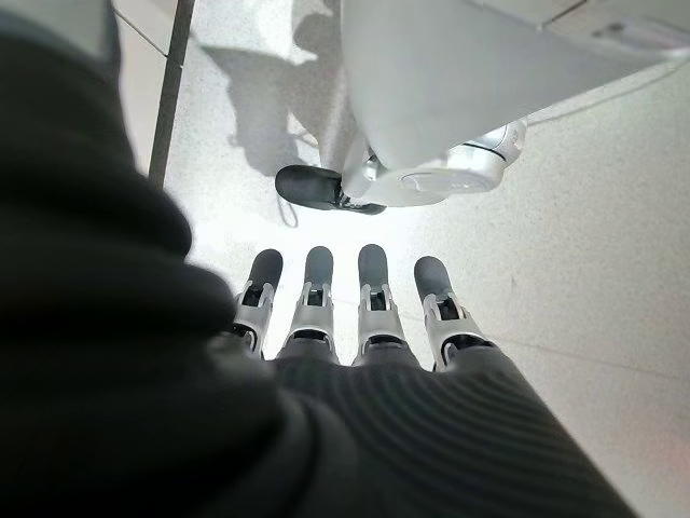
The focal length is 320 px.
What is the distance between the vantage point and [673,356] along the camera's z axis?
0.559 m

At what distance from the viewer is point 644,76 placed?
477 mm

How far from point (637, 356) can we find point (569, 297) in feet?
0.590

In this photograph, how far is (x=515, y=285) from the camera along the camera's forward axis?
1.754ft

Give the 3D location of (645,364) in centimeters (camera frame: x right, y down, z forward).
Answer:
(58.4, 18.2, 56.1)

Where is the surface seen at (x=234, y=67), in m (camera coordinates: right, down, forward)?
(-0.121, -0.284, 0.470)

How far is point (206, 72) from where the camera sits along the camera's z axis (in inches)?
18.48

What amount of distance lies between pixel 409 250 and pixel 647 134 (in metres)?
0.413

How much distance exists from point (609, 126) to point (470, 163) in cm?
49.0

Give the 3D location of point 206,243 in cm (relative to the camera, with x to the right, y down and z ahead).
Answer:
(-17.8, -3.0, 51.8)

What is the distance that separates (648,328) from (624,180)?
0.264 metres

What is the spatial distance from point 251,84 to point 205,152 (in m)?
0.121

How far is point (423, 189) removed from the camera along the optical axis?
25.1 cm

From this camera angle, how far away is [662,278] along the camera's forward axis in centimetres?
53.3

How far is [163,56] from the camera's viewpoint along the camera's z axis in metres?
0.379

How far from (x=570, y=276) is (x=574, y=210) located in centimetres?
10.8

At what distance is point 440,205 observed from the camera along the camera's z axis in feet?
1.674

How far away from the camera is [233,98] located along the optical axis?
1.567ft
